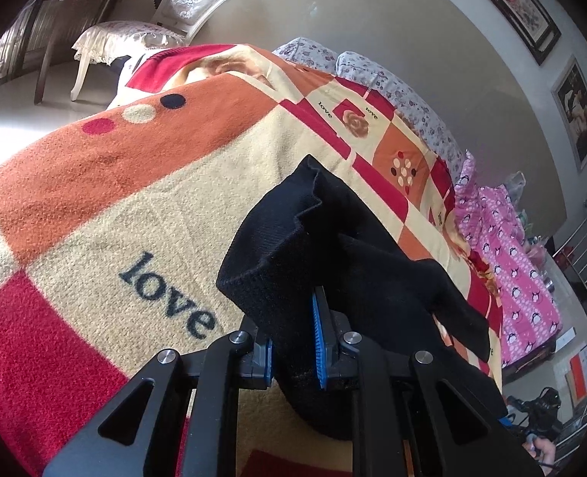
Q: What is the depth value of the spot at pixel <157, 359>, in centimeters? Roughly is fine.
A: About 6 cm
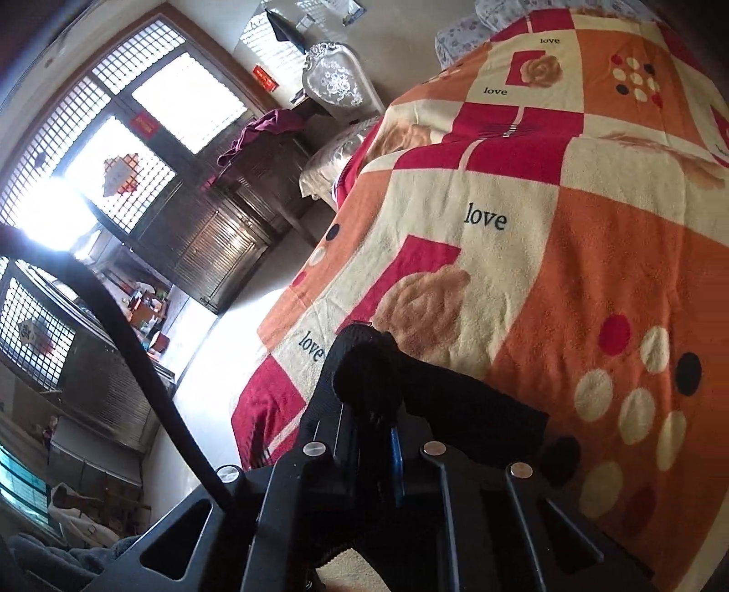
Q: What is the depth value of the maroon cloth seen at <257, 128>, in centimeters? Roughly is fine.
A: About 128 cm
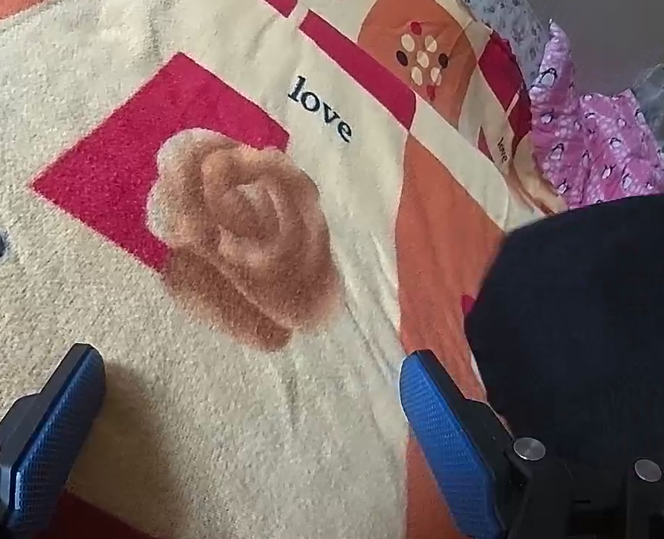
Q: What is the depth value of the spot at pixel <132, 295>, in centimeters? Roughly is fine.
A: About 14 cm
